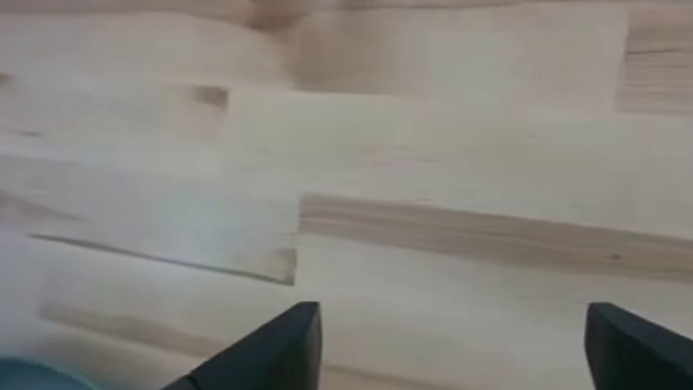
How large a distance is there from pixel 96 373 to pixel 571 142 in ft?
0.869

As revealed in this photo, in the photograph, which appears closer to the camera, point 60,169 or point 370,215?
point 370,215

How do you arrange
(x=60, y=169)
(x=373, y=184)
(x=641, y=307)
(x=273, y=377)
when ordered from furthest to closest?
(x=60, y=169), (x=373, y=184), (x=641, y=307), (x=273, y=377)

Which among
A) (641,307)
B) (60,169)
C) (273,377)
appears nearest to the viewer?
(273,377)

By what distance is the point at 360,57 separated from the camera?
24.3 centimetres

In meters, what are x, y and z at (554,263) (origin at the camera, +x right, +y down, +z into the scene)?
(0.081, 0.026, 0.207)

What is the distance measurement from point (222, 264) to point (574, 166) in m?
0.166

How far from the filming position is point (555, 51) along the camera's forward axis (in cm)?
20.9

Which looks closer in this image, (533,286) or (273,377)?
(273,377)

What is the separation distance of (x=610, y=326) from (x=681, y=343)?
0.039 ft

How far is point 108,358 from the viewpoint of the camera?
11.79 inches

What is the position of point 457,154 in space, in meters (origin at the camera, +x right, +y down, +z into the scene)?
(0.046, -0.017, 0.224)

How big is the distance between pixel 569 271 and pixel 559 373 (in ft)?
0.134

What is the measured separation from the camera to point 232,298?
0.880 feet

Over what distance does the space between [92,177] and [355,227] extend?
14.9cm

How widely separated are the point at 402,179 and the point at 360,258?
0.039 m

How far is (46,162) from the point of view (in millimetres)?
318

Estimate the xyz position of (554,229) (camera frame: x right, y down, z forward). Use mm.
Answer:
(81, 13, 207)

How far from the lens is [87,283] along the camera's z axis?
1.003 ft

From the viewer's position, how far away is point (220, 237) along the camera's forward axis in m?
0.271

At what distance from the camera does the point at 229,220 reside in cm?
27.0

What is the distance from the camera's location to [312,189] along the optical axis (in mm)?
252

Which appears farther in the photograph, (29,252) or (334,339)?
(29,252)
